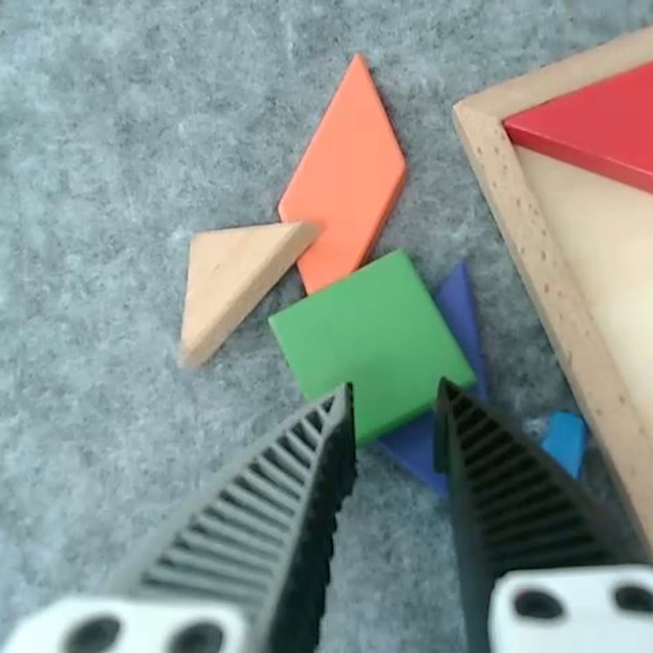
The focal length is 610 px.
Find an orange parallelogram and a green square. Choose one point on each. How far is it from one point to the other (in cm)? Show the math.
Orange parallelogram: pixel (347, 178), depth: about 15.7 cm
Green square: pixel (366, 342), depth: about 13.7 cm
Difference in the image plane: about 4.2 cm
Depth difference = 15.7 - 13.7 = 2.0 cm
Distance = sqrt(difference in the image plane^2 + depth difference^2) = sqrt(4.2^2 + 2.0^2) = 4.7 cm
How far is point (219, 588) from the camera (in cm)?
7.7
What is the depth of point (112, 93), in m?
0.175
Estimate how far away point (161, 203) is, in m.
0.167
